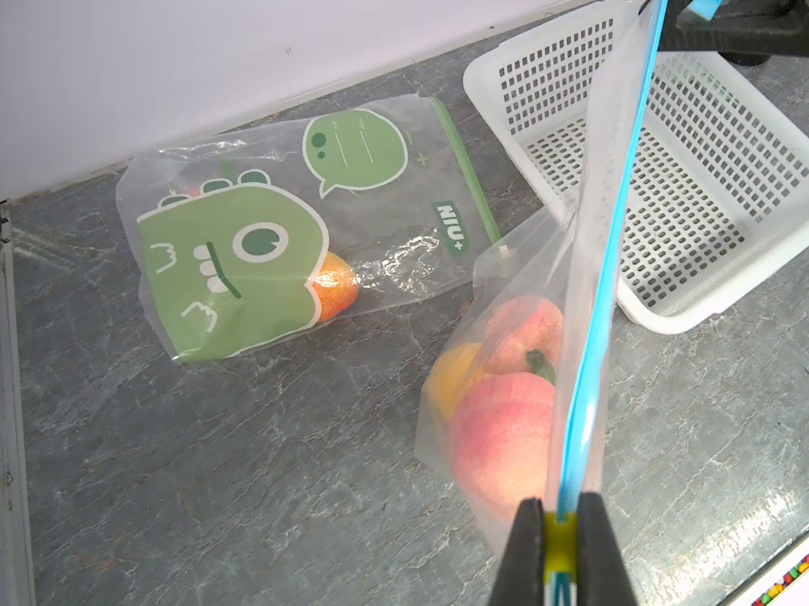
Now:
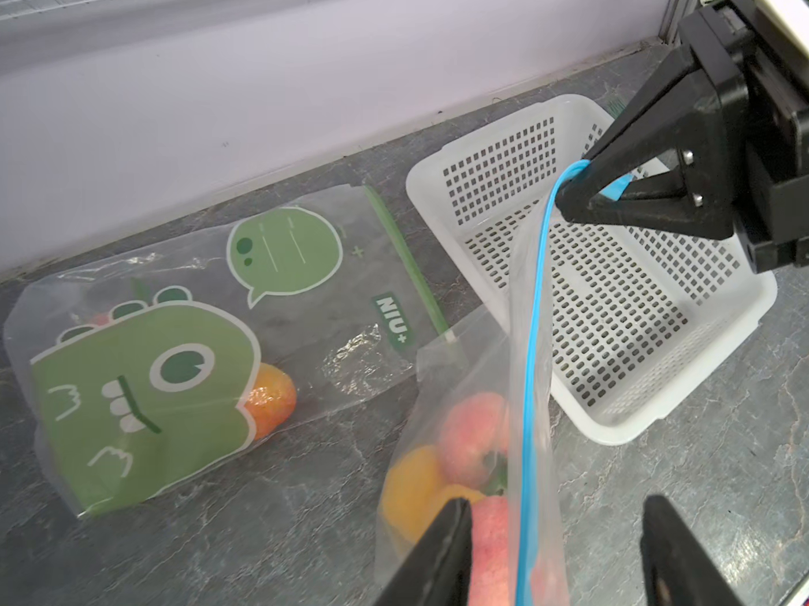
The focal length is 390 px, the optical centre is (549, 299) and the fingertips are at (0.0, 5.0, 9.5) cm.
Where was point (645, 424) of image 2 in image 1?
[702, 316]
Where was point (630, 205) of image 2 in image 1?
[726, 23]
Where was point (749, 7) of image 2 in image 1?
out of view
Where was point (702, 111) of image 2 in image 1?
out of view
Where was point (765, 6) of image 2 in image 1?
out of view
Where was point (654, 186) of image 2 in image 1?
[753, 6]
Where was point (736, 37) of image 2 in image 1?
out of view
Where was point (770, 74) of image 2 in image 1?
out of view
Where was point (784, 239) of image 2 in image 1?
out of view
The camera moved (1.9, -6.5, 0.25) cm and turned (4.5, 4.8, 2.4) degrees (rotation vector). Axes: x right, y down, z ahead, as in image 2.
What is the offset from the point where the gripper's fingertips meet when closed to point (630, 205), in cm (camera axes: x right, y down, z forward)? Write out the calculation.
In image 1: (726, 23)
Lens distortion: small
With the camera's turn undone = (726, 23) rotated by (-4.5, -4.8, -2.4) degrees = (670, 68)
Disparity in y = 68 − 205 = -137 px
Pixels from centre = 68 − 299 = -231 px
Depth = (focal length × move down − pixels from centre × move ahead) ÷ disparity = (390 × (-6.5) − (-231) × 0.25) ÷ (-137) = (-2535 − (-57.75)) ÷ (-137) = -2477.25 ÷ (-137) = 18.1 cm
Right of the camera ≈ 3.8 cm
Down from the camera ≈ -4.1 cm
Offset = (right, down, depth) − fingertips = (3.8, -4.1, 18.1) − (0.0, 5.0, 9.5) = (3.8, -9.1, 8.6) cm
Between the fingers? no
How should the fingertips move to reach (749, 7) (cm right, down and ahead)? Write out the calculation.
In image 1: out of view, so can't triangulate
Estimated depth ≈ 14.1 cm
Right of the camera ≈ 7.2 cm
Down from the camera ≈ -9.9 cm
Offset = (right, down, depth) − fingertips = (7.2, -9.9, 14.1) − (0.0, 5.0, 9.5) = (7.2, -14.9, 4.6) cm
Between the fingers? no
